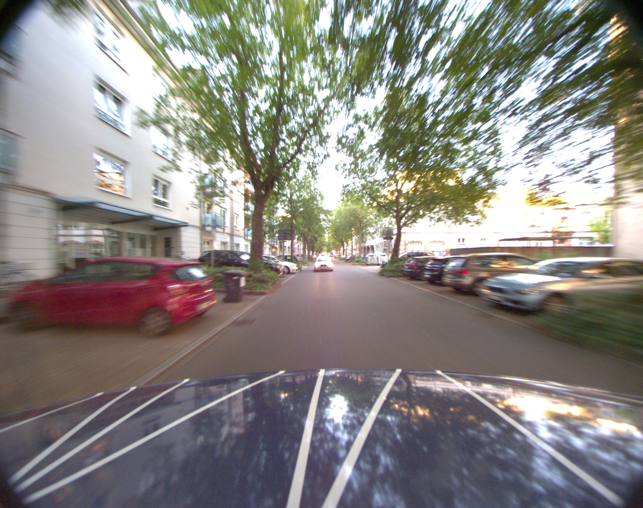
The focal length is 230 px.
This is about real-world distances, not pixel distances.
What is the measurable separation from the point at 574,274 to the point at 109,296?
11.5 m

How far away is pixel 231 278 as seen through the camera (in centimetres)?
719

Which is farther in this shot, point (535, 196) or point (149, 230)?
point (149, 230)

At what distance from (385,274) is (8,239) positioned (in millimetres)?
16480

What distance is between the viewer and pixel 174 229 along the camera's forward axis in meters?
13.3

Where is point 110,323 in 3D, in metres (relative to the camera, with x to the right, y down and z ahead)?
(-3.92, 1.23, 4.16)

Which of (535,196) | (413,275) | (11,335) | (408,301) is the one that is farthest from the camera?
(413,275)

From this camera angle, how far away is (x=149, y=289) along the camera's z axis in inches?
169

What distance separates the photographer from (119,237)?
11.4 metres

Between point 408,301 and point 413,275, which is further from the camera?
point 413,275

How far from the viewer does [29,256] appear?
6.83 meters

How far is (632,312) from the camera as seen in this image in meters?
4.30

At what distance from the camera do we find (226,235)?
67.2 feet

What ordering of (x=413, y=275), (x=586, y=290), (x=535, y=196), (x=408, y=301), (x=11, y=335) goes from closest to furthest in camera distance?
(x=11, y=335) → (x=586, y=290) → (x=408, y=301) → (x=535, y=196) → (x=413, y=275)

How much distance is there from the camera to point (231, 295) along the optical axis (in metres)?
7.33

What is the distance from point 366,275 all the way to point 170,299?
14.6 meters

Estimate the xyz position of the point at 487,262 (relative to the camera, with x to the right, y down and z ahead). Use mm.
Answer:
(6030, 233, 8289)

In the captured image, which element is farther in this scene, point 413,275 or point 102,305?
point 413,275

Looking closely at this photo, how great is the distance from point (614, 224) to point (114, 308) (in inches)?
1022

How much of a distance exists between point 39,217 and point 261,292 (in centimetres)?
717

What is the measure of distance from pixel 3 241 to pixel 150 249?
7682mm

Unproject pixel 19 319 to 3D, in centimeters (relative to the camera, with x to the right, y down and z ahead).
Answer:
(-542, 113, 404)

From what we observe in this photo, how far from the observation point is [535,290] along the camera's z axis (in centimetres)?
550
